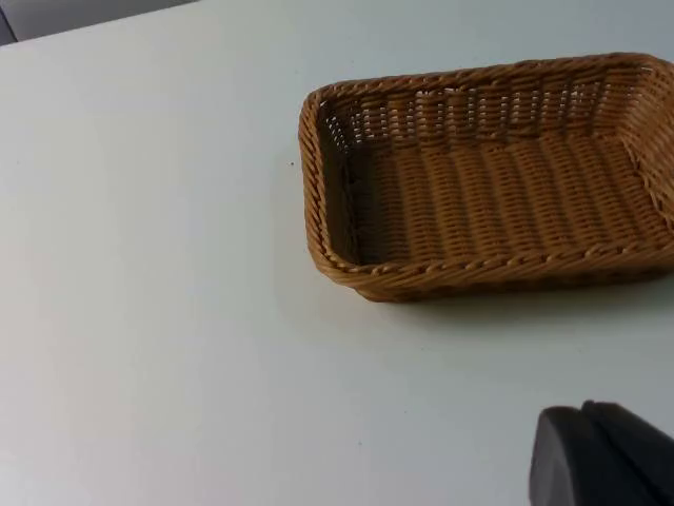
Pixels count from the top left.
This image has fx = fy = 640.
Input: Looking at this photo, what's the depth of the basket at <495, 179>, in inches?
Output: Somewhere near 20.7 inches.
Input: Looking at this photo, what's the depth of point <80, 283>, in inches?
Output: Somewhere near 18.9 inches.
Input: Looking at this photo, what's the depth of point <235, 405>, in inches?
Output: Somewhere near 16.4 inches.
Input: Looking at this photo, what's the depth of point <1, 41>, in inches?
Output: Somewhere near 28.6 inches.
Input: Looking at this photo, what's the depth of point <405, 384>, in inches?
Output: Somewhere near 16.7 inches.
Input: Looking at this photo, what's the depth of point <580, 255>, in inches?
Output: Somewhere near 16.6 inches.
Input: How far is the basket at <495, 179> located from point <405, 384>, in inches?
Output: Roughly 7.8 inches.
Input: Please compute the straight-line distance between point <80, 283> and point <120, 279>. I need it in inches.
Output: Estimated: 1.1 inches.
